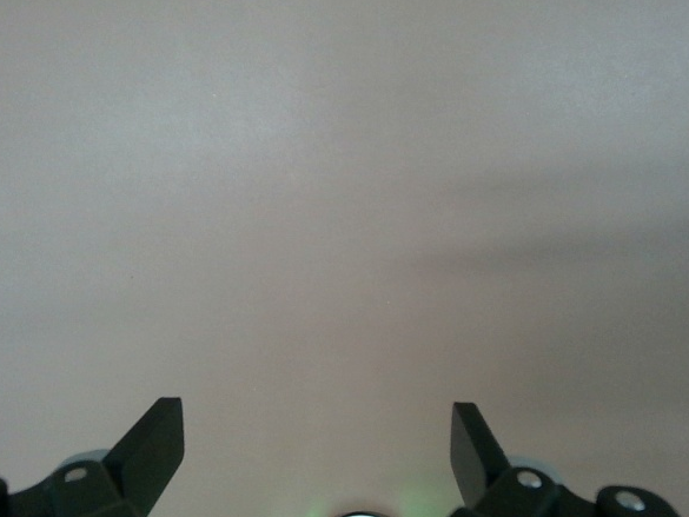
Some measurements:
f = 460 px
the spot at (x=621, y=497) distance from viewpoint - 4 inches.
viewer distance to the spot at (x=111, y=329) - 25 inches.
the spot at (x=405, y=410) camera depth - 26 inches.
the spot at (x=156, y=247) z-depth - 24 inches.
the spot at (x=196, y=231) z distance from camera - 24 inches.
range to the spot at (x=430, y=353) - 25 inches.
